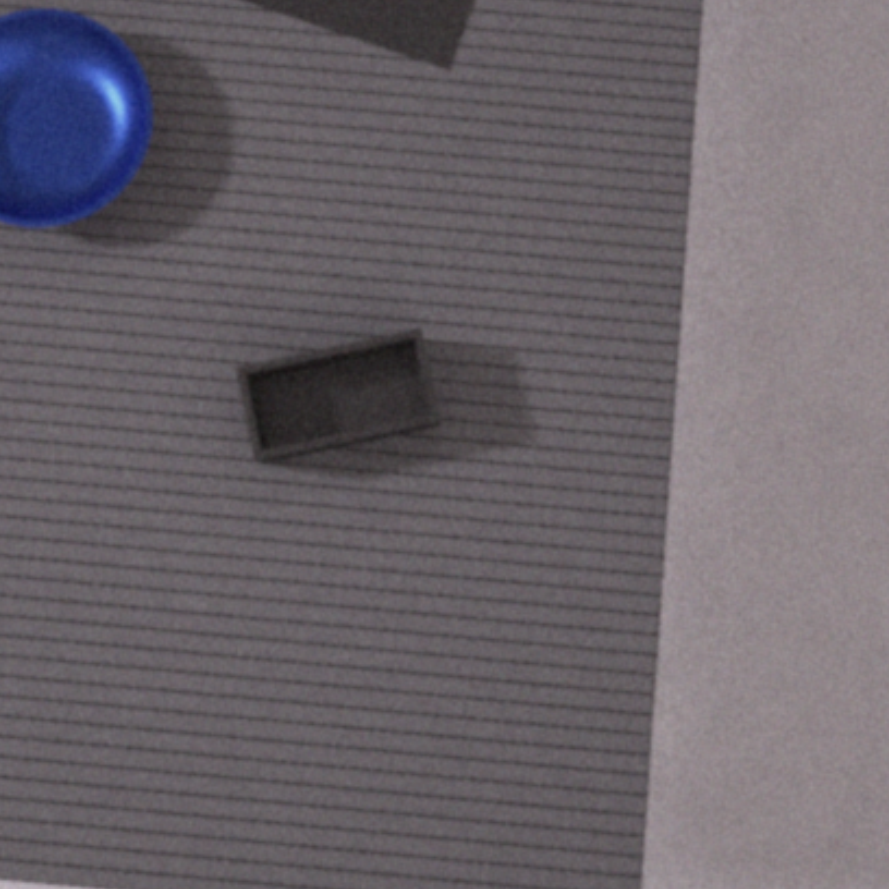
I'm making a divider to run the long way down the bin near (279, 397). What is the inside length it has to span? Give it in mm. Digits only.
76

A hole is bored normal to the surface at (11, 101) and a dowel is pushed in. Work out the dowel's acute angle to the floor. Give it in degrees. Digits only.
87

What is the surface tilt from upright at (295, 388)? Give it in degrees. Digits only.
90

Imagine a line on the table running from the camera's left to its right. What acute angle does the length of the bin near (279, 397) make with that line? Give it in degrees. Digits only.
12

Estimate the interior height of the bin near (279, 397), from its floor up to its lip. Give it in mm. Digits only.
23

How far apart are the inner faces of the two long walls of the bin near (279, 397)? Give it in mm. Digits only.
35

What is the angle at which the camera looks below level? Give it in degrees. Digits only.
85

